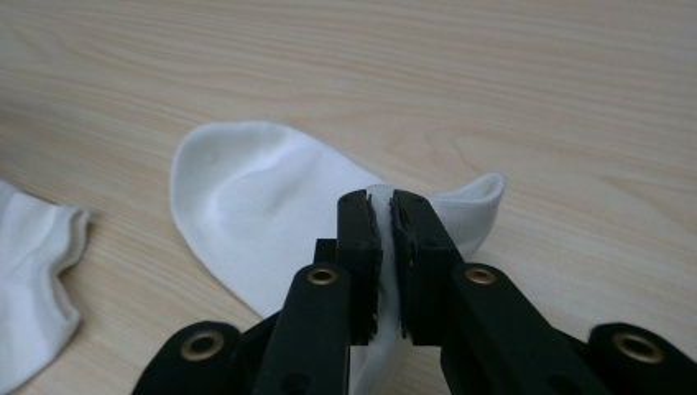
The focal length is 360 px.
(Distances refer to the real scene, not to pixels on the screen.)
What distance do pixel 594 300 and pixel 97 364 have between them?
0.20 meters

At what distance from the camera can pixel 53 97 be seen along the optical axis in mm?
234

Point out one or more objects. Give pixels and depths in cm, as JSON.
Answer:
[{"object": "cuff", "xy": [459, 216], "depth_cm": 10.2}]

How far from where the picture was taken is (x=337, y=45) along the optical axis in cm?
23.7

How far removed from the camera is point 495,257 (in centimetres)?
15.0

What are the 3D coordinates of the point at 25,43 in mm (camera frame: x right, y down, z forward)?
(-248, -118, 274)

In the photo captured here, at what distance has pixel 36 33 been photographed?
281mm

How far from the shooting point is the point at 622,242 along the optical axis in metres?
0.15

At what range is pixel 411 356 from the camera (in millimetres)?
131

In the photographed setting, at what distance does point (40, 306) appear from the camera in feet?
0.49

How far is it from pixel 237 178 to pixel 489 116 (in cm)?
13.5

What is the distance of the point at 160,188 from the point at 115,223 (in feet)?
0.09

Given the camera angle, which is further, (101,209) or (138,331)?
(101,209)

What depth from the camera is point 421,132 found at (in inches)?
7.47

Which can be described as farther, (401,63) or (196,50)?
(196,50)

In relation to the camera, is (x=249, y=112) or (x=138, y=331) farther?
(x=249, y=112)

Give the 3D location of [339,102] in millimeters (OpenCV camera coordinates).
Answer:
(-5, -55, 207)

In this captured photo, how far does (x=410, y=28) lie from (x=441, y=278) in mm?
214
